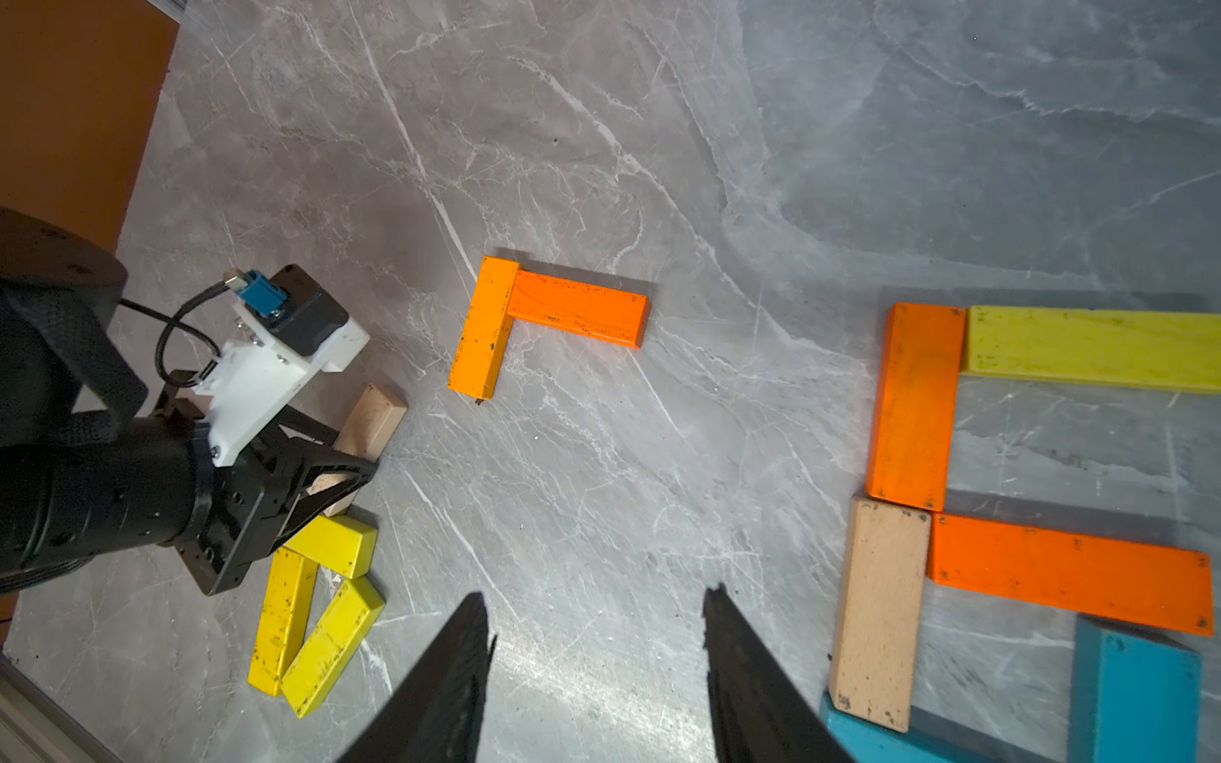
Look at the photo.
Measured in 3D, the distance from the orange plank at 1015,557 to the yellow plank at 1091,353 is 89 millimeters.
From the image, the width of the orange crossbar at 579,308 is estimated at 29 millimeters.
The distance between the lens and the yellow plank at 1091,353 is 186 millimeters.
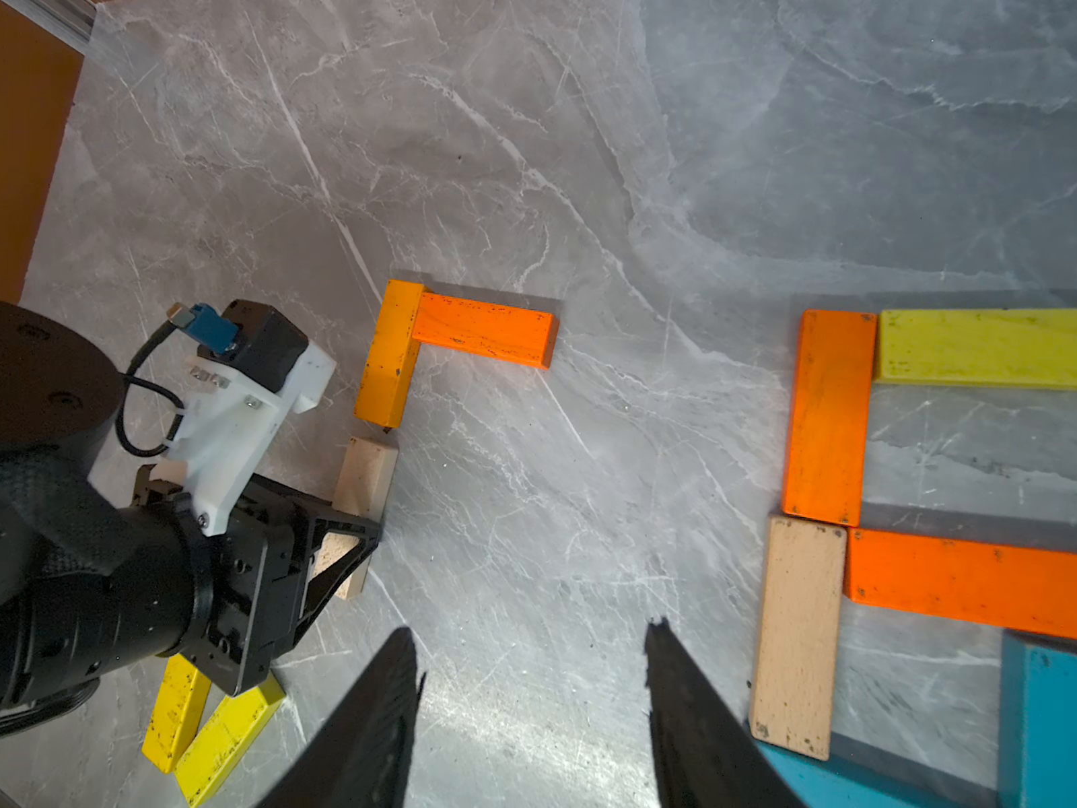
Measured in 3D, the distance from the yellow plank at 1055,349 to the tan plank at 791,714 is 177 millimeters.
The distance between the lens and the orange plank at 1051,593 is 173 millimeters.
